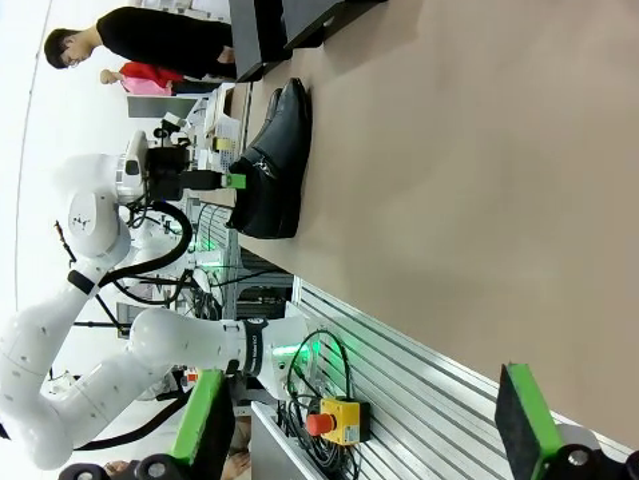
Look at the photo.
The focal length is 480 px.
The distance between the lens and the spot at pixel 403,405 is 706mm.
The distance between the lens and the spot at pixel 104,80 is 4508mm.
The distance between the lens and the spot at pixel 405,42 is 504mm.
The distance between the lens and the spot at pixel 436,341 is 423mm.
The distance between the lens and the spot at pixel 437,413 is 623mm.
